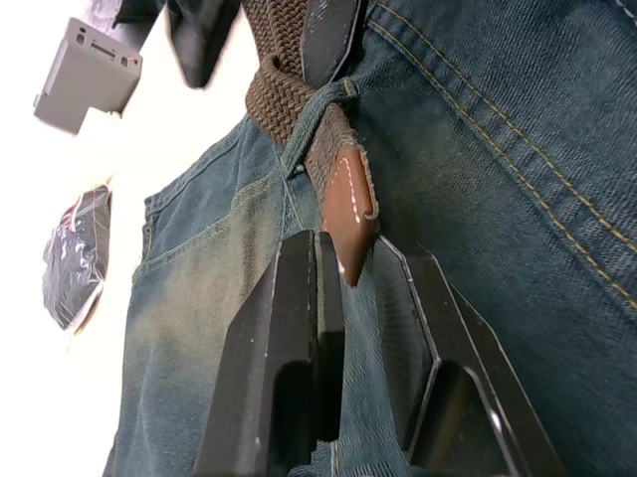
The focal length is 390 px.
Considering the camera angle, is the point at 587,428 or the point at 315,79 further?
the point at 315,79

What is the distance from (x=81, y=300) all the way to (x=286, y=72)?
374mm

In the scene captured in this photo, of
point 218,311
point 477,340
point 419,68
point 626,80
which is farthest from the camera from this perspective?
point 218,311

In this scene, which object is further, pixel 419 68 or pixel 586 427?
pixel 419 68

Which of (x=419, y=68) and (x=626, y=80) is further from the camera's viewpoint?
(x=419, y=68)

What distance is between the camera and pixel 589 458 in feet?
0.241

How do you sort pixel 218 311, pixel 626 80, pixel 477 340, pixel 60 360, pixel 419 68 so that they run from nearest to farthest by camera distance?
pixel 477 340 < pixel 626 80 < pixel 419 68 < pixel 218 311 < pixel 60 360

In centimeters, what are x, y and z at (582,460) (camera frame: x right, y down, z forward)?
(5.1, 4.3, 7.4)

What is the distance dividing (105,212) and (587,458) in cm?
48.6

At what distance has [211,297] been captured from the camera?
20.7cm

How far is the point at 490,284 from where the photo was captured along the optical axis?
9.5 centimetres

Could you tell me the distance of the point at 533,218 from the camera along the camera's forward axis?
9.1cm

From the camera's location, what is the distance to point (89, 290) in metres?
0.408

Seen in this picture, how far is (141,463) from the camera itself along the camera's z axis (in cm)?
20.8

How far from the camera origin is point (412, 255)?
7.4 centimetres

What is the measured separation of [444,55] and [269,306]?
3.87 inches

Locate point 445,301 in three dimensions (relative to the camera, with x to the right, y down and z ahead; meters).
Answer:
(0.022, 0.011, 0.067)

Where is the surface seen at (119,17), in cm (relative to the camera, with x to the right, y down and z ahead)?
(-35.6, -40.0, 70.9)

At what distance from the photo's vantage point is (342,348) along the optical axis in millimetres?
64

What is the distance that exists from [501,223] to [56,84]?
0.637 meters

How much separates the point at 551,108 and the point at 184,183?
9.56 inches

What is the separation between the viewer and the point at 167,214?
29.4cm

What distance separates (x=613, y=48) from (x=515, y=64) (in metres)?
0.021
